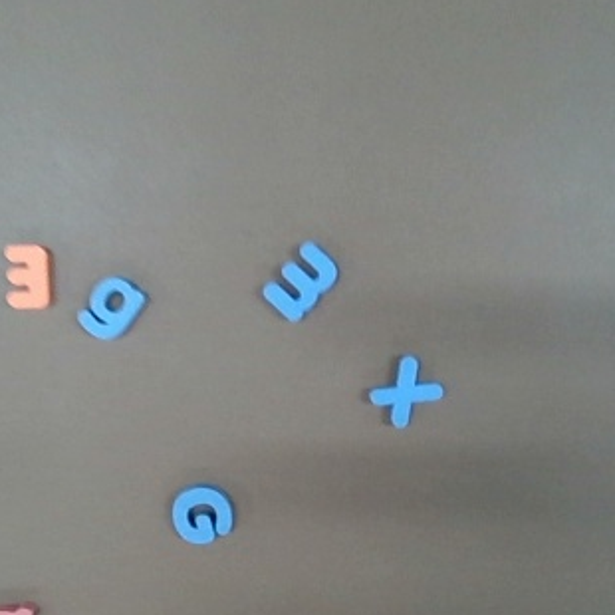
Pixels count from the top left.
### Which half of the photo could be discarded by mistake without losing the blue plus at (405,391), left or right?
A. right
B. left
B.

### Poking the blue plus so it drifts toward the small blue letter at (106,318): right or left side, as the camera sees it?
A. right
B. left
A.

### If I poke the small blue letter at (106,318) on its right side, will it slide toward the centre of the photo?
A. no
B. yes
A.

### If rows were numbered upward starting from the bottom edge, which of the orange letter at (32,274) or the blue plus would be in a higher-numbered row?
A. the blue plus
B. the orange letter
B.

